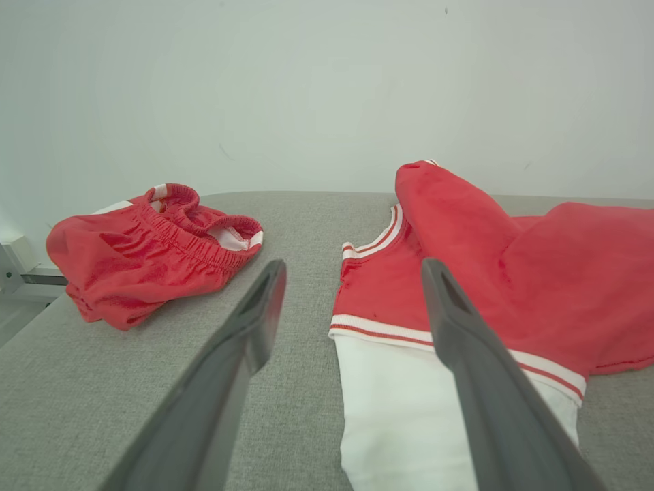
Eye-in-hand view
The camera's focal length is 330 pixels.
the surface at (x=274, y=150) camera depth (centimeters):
66.1
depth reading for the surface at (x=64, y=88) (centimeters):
65.8
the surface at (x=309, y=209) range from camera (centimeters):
44.1
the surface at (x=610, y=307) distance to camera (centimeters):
22.9
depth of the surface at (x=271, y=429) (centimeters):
19.4
